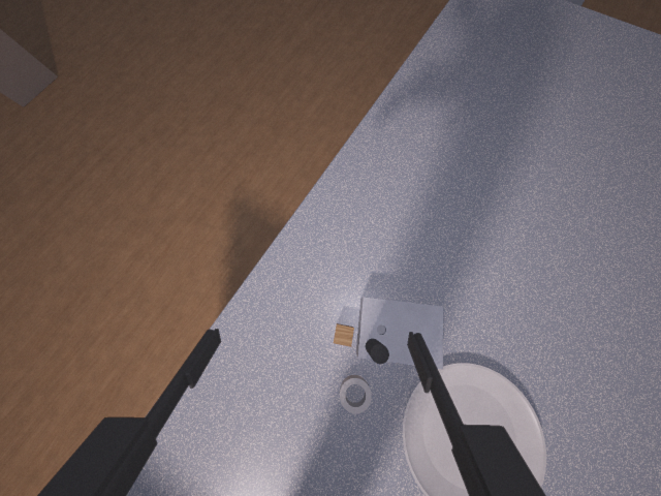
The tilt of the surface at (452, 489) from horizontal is 14 deg.
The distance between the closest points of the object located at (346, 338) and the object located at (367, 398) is 5 centimetres.
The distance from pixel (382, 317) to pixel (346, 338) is 7 centimetres.
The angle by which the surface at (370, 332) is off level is 0 deg.
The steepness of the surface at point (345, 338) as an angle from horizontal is 0 deg.
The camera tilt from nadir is 15 deg.
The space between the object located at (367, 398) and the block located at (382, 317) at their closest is 3 centimetres.
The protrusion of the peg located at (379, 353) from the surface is 6 centimetres.
